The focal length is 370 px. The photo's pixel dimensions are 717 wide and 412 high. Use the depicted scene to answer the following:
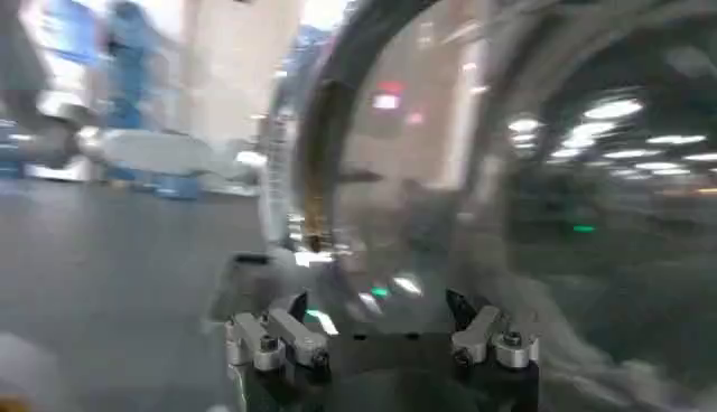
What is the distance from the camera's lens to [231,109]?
3208 mm

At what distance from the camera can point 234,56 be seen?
10.207 ft

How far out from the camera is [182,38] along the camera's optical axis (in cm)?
297.6

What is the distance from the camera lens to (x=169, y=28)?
2923 mm

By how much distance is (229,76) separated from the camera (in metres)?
3.142

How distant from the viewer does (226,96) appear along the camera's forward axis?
3.177 metres

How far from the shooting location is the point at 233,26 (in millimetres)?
3037

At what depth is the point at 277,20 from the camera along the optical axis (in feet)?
10.116

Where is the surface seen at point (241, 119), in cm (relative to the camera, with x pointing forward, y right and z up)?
(324.6, -106.5, 82.5)

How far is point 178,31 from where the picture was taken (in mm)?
2951
